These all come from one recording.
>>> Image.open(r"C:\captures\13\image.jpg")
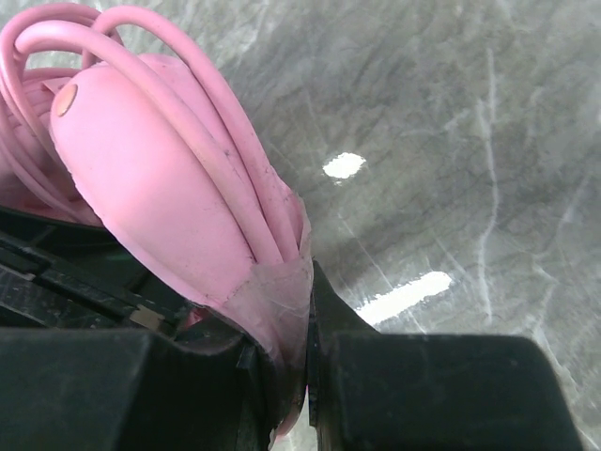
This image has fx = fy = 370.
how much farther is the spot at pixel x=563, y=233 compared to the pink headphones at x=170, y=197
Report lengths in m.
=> By about 0.086 m.
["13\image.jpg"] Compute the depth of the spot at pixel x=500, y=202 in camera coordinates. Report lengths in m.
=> That's 0.178 m.
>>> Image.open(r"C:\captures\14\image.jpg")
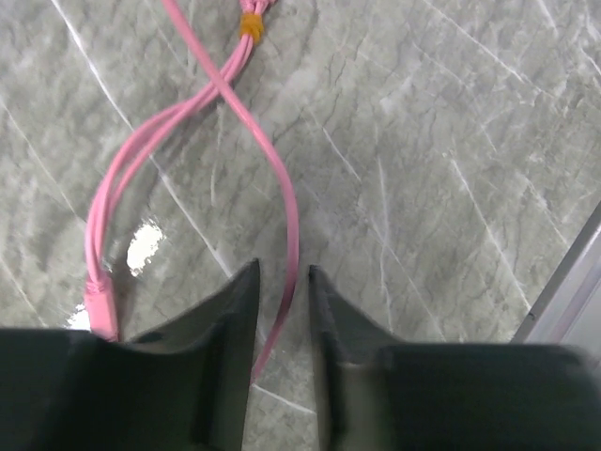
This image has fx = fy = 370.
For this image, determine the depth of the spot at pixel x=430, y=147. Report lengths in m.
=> 0.187 m from the camera.
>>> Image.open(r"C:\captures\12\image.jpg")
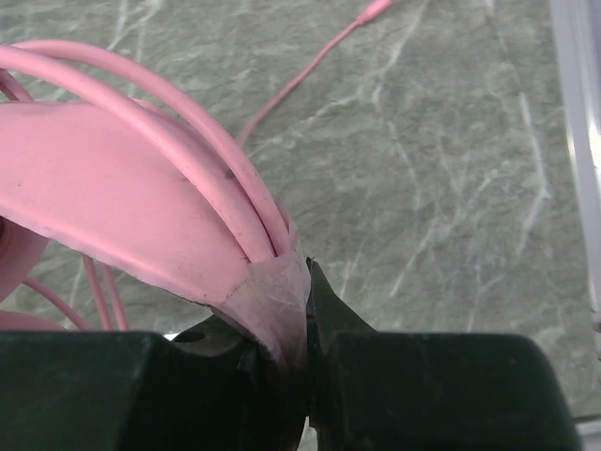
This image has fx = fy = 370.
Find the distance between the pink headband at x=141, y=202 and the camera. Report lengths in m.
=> It's about 0.083 m away.
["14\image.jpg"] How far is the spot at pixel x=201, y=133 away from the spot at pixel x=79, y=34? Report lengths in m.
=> Close to 0.066 m.
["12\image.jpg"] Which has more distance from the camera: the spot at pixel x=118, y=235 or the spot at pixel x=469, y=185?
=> The spot at pixel x=469, y=185, I'd say.
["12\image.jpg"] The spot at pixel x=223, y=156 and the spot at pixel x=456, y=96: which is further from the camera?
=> That's the spot at pixel x=456, y=96.
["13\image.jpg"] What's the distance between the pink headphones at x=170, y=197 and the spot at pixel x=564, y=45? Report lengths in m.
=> Approximately 0.173 m.
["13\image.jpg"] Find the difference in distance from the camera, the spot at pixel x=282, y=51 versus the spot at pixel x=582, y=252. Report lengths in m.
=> Approximately 0.042 m.
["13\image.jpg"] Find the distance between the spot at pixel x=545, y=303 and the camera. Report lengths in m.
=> Approximately 0.178 m.
